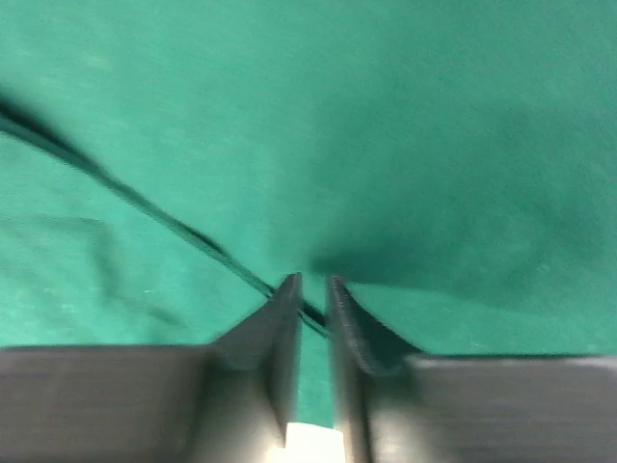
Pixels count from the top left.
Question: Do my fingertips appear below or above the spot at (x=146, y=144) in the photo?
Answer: Below

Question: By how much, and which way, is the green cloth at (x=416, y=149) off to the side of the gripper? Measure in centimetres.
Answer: Right: 3.3 centimetres

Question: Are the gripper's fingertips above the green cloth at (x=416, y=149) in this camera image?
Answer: No

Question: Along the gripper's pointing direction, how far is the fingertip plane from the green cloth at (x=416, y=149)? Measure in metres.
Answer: 0.016 metres

